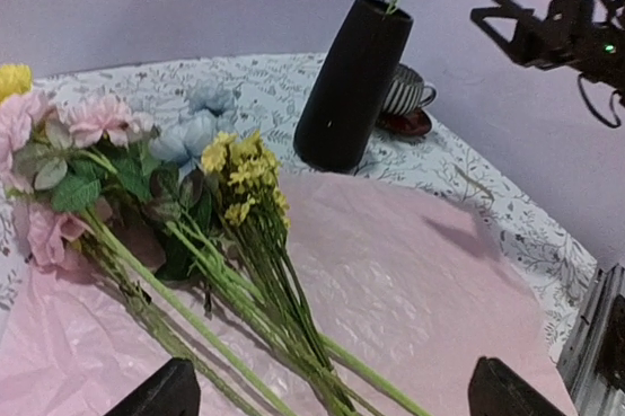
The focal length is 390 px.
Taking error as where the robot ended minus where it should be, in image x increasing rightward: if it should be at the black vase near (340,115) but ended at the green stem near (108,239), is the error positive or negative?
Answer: Negative.
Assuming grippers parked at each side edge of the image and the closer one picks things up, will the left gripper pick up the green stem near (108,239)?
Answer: Yes.
